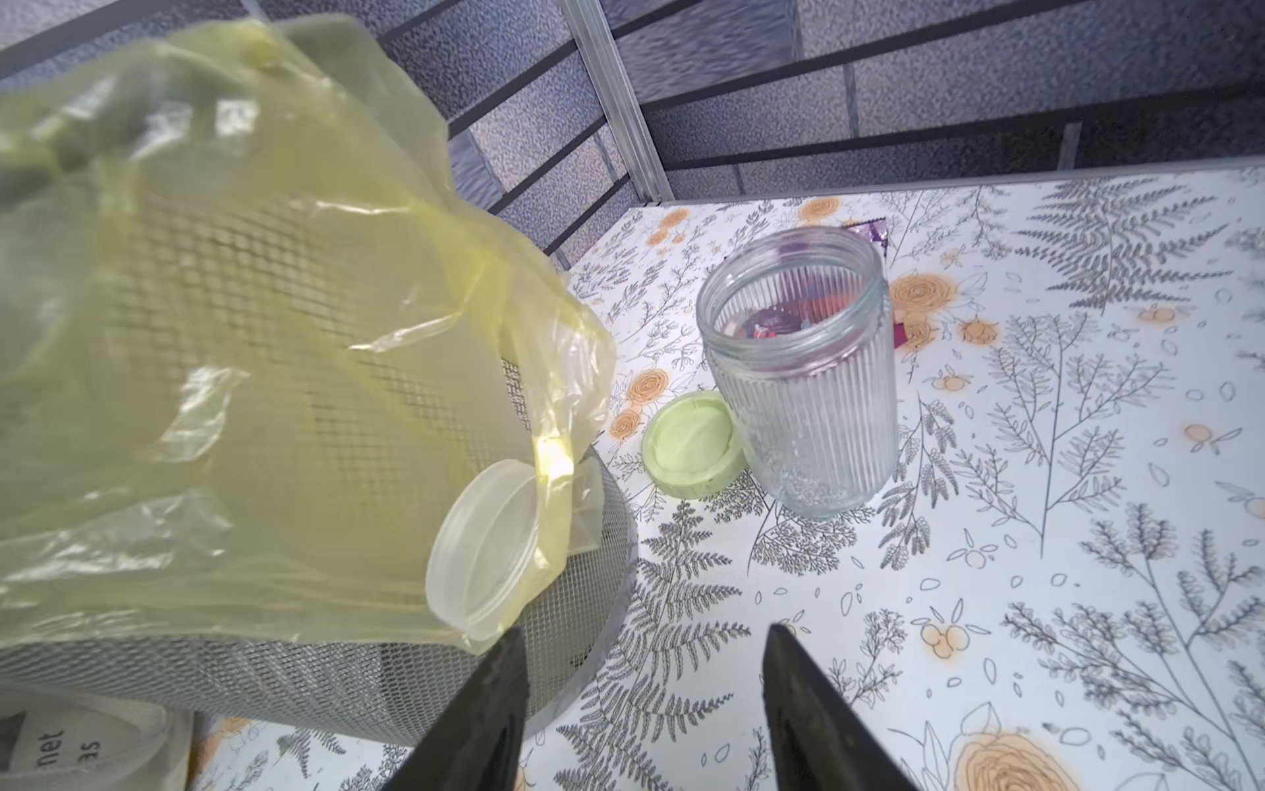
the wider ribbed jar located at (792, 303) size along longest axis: 13.7 centimeters.
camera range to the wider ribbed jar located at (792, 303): 21.3 centimeters.
